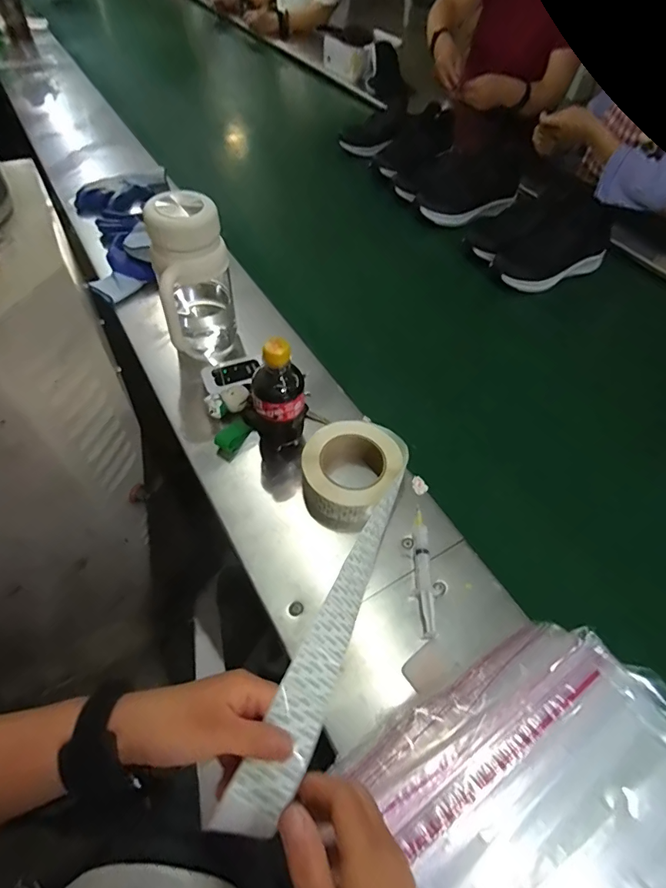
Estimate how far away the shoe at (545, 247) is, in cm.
88.1
